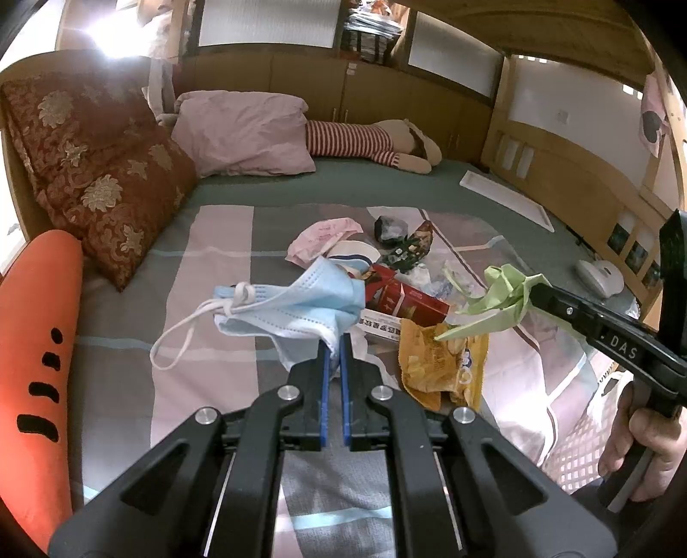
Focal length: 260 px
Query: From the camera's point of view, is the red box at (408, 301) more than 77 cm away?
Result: Nope.
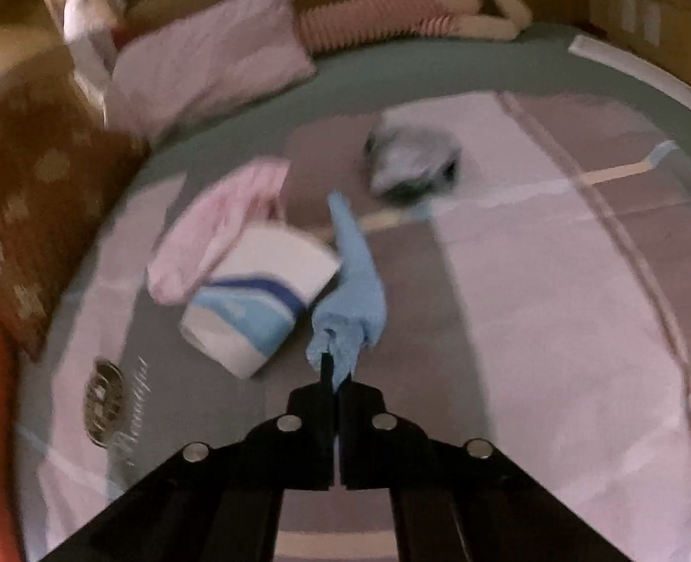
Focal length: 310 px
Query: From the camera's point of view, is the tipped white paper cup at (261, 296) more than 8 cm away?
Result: Yep.
